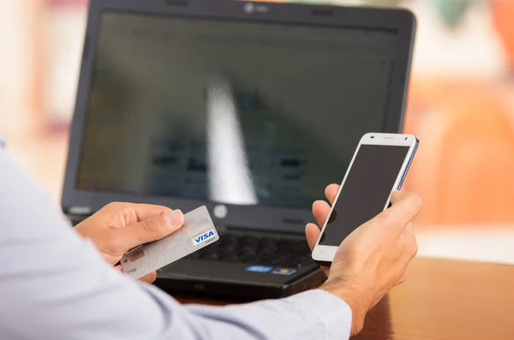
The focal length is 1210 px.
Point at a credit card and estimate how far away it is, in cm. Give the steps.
Pixel: (171, 245)
Edge pixels: (124, 271), (212, 223)
Size in the image = √((212 − 124)² + (271 − 223)²) = 100 px
Physical size ≈ 8.4 cm
Distance = focal length × physical size / size in the image = 1210 × 8.4 / 100 = 101.6 cm
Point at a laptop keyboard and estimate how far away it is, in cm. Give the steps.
Pixel: (257, 251)
Edge pixels: (187, 256), (310, 253)
Size in the image = √((310 − 187)² + (256 − 253)²) = 123 px
Physical size ≈ 11.7 cm
Distance = focal length × physical size / size in the image = 1210 × 11.7 / 123 = 115.1 cm
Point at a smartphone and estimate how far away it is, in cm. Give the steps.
Pixel: (365, 187)
Edge pixels: (317, 261), (403, 134)
Size in the image = √((403 − 317)² + (261 − 134)²) = 153 px
Physical size ≈ 13.1 cm
Distance = focal length × physical size / size in the image = 1210 × 13.1 / 153 = 103.6 cm
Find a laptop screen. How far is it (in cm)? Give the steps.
Pixel: (230, 106)
Edge pixels: (86, 119), (387, 96)
Size in the image = √((387 − 86)² + (119 − 96)²) = 302 px
Physical size ≈ 31.6 cm
Distance = focal length × physical size / size in the image = 1210 × 31.6 / 302 = 126.6 cm
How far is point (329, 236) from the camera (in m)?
1.023
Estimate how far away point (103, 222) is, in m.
1.064
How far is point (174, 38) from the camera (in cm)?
130.2
